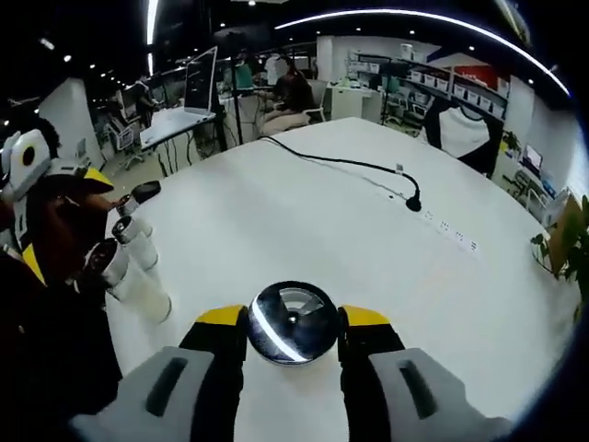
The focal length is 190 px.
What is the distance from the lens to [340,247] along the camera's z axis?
29.3cm

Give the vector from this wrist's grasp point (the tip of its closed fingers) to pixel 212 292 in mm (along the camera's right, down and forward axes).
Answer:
(-121, 44, 109)

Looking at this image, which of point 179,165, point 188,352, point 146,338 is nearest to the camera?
point 188,352

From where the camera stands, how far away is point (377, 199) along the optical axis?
38.2cm

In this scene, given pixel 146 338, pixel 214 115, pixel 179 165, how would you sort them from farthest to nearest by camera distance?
pixel 179 165 > pixel 214 115 > pixel 146 338

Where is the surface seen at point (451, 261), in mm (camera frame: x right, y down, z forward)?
(282, 74, 252)

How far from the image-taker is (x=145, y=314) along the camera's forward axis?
0.170 metres

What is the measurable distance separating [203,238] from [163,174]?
2.434 m

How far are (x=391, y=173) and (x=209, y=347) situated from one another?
53.4 cm

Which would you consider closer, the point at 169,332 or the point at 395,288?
the point at 169,332

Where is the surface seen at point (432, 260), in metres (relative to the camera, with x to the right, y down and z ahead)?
(0.237, 0.068, 0.261)

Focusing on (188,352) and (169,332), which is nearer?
(188,352)

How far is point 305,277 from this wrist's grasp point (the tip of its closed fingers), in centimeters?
13.0

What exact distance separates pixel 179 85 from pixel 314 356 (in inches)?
188.29

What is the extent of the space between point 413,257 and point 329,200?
7.70 inches

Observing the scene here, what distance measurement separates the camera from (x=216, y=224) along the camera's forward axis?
1.099 feet

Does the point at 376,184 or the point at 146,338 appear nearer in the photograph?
the point at 146,338

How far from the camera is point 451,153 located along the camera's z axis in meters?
0.674

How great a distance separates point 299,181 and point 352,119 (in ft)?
2.377

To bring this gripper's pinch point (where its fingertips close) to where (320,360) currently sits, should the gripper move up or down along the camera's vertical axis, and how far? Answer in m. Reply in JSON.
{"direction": "down", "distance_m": 0.100}

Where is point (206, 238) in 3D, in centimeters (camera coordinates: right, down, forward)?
(-14.7, 3.2, 30.9)

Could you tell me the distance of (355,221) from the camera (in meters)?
0.334

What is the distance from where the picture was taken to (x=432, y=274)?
0.790 ft

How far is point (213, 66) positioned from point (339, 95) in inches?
120.36

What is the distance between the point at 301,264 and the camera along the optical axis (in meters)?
0.272

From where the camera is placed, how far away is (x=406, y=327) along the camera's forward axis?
188 millimetres

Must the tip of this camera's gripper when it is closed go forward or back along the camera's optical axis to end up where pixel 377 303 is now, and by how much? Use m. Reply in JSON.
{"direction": "forward", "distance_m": 0.092}
